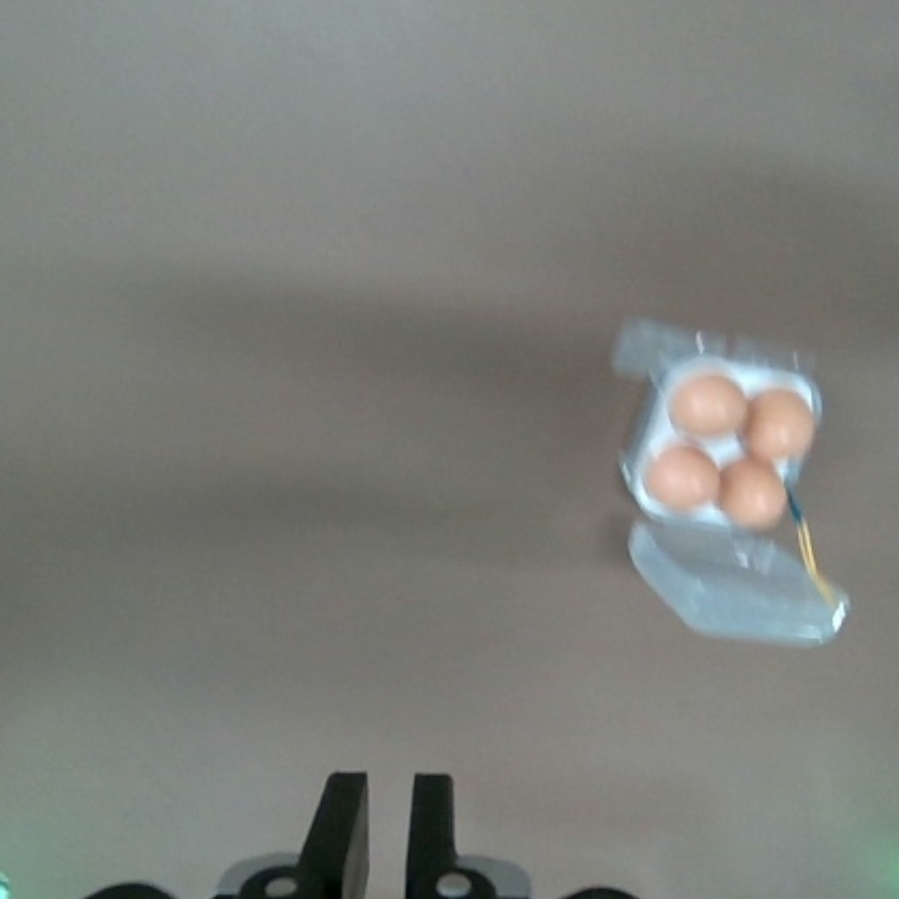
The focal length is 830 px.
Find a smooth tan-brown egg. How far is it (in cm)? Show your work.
Location: (680, 479)
Opposite edges: (650, 495), (713, 463)
Size in the image = √((713 − 650)² + (495 − 463)²) = 71 px
Actual size ≈ 4.0 cm
Distance from the camera = focal length × actual size ÷ size in the image = 830 × 4.0 ÷ 71 = 46.8 cm
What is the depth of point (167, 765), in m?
0.58
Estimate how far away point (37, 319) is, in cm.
43.2
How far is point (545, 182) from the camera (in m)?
0.44
